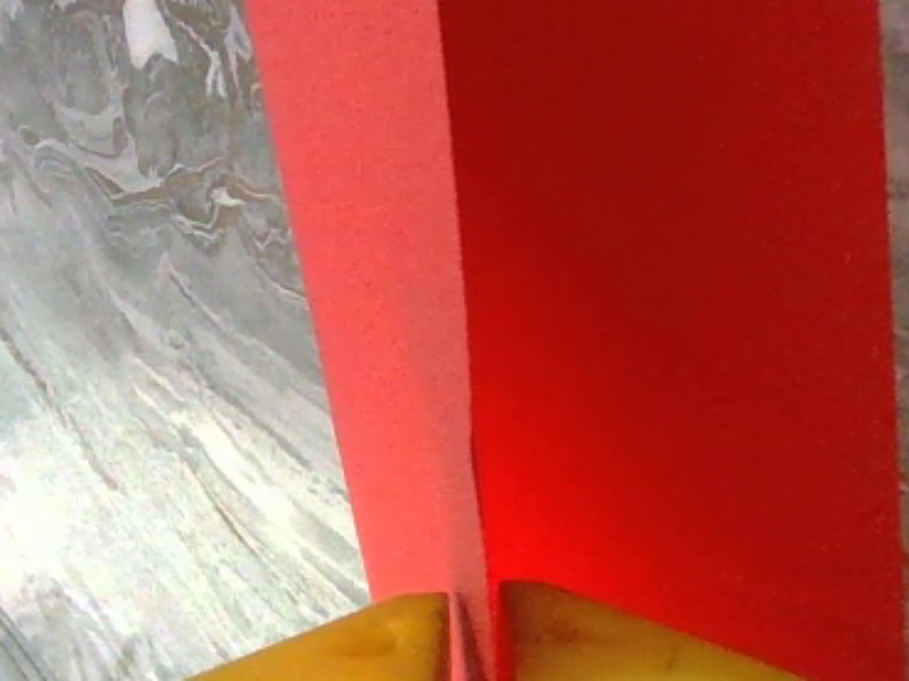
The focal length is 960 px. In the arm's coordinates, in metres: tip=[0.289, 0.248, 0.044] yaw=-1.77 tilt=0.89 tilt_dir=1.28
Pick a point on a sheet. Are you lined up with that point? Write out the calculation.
Sheet: at (659, 121)
Spot straight below the gripper: (546, 589)
Error right in the image ≈ 0.006 m
Error up in the image ≈ 0.048 m
Image right, in the arm's axes = (cos(yaw), sin(yaw)) = (cos(-1.77), sin(-1.77)) = (-0.198, -0.980)
Image up, in the arm's axes = (-sin(yaw), cos(yaw)) = (0.980, -0.198)
Move = error right × image right + error up × image up = 0.006 × (-0.198, -0.980) + 0.048 × (0.980, -0.198) = (0.046, -0.015) m
Target = tip + move = (0.289, 0.248) + (0.046, -0.015) = (0.335, 0.233) m
Distance to move = √(0.046² + (-0.015)²) = 0.048 m
Lined up (within 0.02 m)? 0.048 ≥ 0.02, so no
